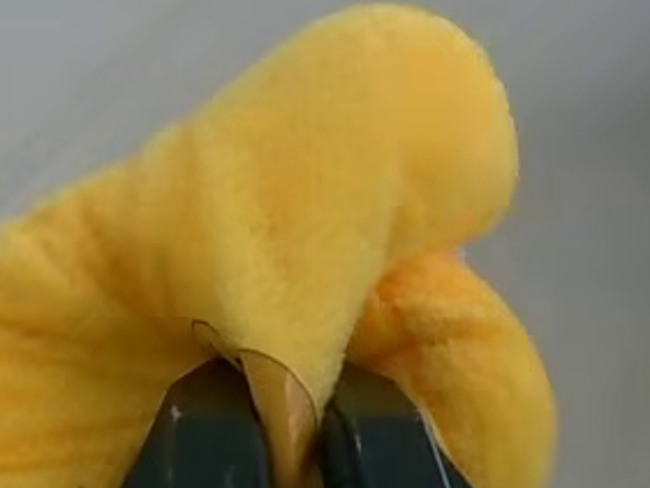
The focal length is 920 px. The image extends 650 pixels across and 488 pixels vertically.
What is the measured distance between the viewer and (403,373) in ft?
0.319

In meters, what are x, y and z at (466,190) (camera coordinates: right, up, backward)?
(0.015, 0.006, -0.102)

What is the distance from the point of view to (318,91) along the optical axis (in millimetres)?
97

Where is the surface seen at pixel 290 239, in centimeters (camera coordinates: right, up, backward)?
(-0.3, 0.0, -8.9)

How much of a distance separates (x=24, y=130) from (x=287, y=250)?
0.611 ft

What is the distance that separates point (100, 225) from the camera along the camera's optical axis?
99mm

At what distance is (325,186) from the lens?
0.092m

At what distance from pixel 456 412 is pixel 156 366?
32 millimetres

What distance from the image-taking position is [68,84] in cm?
26.1

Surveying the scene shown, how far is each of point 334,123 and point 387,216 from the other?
11mm

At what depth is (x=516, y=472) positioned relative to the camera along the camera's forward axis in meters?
0.100

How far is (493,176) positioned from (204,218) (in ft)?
0.109

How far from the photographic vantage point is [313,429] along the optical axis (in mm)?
78

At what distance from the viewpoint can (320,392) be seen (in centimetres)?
8.1

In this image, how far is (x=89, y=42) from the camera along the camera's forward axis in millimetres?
268

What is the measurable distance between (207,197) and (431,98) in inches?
1.02

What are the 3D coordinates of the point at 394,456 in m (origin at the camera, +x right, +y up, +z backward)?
(0.005, -0.016, -0.070)
